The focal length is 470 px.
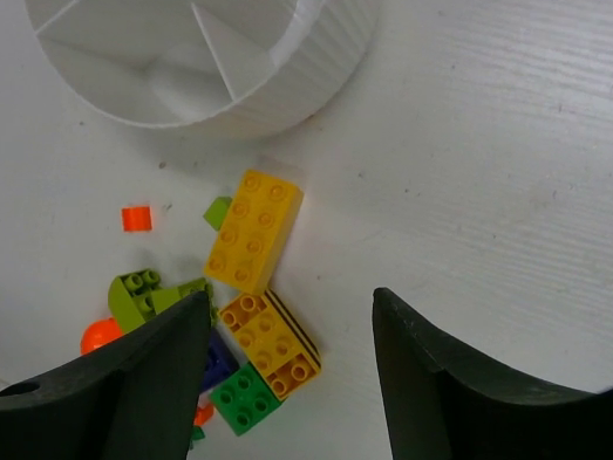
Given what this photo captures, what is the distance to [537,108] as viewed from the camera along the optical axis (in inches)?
8.80

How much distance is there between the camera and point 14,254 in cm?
34.6

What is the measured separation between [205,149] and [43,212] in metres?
0.141

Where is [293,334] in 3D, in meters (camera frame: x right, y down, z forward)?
(-0.007, 0.058, 0.259)

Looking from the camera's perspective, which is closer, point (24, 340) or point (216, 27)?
point (216, 27)

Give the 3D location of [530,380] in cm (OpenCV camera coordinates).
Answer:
(3.7, 2.5, 7.5)

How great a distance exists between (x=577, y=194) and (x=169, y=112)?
0.701ft

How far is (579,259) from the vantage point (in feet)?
0.734

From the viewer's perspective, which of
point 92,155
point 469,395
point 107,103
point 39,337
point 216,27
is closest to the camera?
point 469,395

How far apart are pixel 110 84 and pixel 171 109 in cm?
5.2

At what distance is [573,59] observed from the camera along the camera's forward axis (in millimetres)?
217

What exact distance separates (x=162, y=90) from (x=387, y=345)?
20.8cm

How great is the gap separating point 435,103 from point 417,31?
0.038 metres

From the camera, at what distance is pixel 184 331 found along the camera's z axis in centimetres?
11.7

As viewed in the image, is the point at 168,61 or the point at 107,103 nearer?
the point at 107,103

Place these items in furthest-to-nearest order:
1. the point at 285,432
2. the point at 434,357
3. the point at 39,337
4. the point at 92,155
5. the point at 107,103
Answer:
the point at 39,337 > the point at 92,155 > the point at 285,432 > the point at 107,103 > the point at 434,357

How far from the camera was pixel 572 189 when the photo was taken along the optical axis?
22.2cm

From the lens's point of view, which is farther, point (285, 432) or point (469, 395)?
point (285, 432)

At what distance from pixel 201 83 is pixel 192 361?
0.183 metres

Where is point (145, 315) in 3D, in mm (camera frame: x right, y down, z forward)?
(-97, 52, 279)

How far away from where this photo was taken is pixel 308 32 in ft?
0.517

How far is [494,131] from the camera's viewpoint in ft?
0.758

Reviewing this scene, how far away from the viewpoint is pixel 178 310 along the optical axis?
4.72 inches
